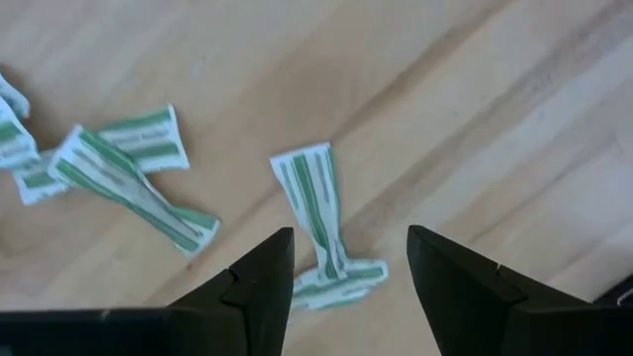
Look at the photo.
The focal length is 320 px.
If the gripper moved right, as seen from its wrist camera, would that carry it toward the green-and-white packet seen at (91, 164)?
A: no
B: yes
A: no
Would shifting the gripper slightly leftward, as seen by the camera, bring it nearer to the green-and-white packet seen at (91, 164)?
A: no
B: yes
B: yes
